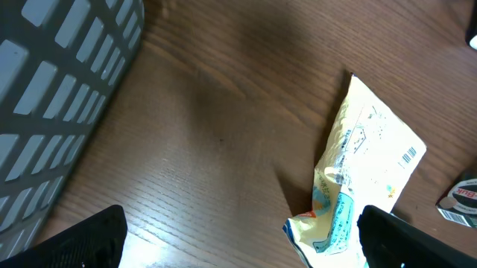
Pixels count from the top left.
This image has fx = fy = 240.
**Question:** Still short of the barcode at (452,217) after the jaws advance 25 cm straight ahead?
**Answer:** No

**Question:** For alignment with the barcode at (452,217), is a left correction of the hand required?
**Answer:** No

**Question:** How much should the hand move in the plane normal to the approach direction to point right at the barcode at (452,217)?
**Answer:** Right 27.3 cm, down 15.8 cm

